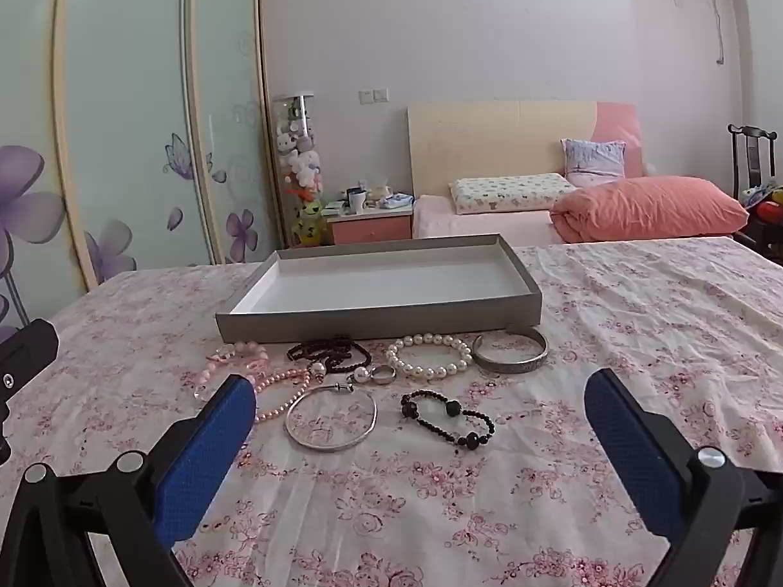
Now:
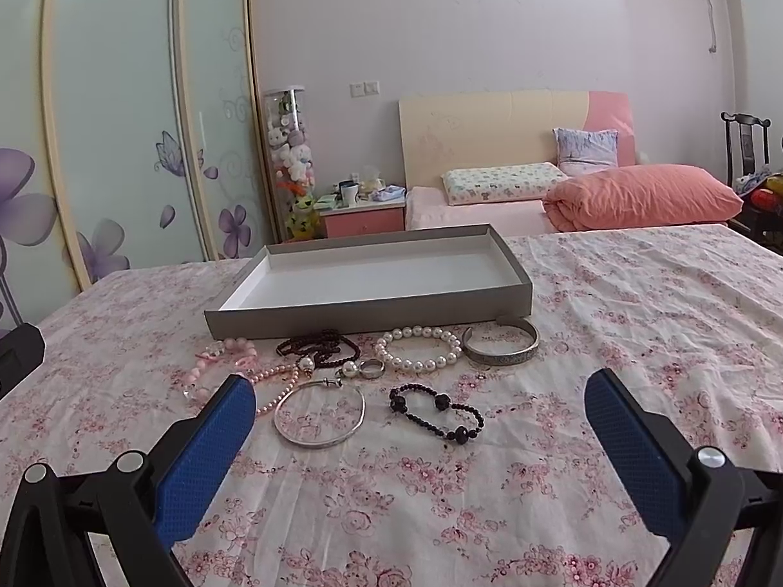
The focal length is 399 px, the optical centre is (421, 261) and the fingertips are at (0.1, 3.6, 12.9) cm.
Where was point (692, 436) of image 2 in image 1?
[696, 442]
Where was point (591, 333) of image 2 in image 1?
[599, 343]
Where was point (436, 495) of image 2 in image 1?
[447, 499]
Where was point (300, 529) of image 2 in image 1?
[312, 531]
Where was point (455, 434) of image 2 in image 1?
[465, 440]
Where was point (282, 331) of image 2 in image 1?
[293, 335]
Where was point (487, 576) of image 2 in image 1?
[497, 578]
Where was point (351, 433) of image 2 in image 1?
[363, 437]
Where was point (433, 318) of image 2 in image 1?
[443, 326]
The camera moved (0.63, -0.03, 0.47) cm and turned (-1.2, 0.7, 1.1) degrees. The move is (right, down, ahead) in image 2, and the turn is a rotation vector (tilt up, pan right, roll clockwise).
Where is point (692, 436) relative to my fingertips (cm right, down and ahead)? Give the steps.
Same point in image 1: (696, 442)
Lens distortion: too large to triangulate
Estimated depth ≈ 19.4 cm
Right of the camera ≈ 17.5 cm
Down from the camera ≈ 11.3 cm
Offset = (right, down, depth) - fingertips = (17.5, 11.3, 19.4) - (0.1, 3.6, 12.9) = (17.4, 7.7, 6.5) cm
Between the fingers? no
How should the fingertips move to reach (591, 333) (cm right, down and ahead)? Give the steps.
Same point in image 1: (599, 343)
Lens distortion: too large to triangulate
Estimated depth ≈ 32.1 cm
Right of the camera ≈ 14.9 cm
Down from the camera ≈ 6.3 cm
Offset = (right, down, depth) - fingertips = (14.9, 6.3, 32.1) - (0.1, 3.6, 12.9) = (14.8, 2.7, 19.2) cm
Between the fingers? no
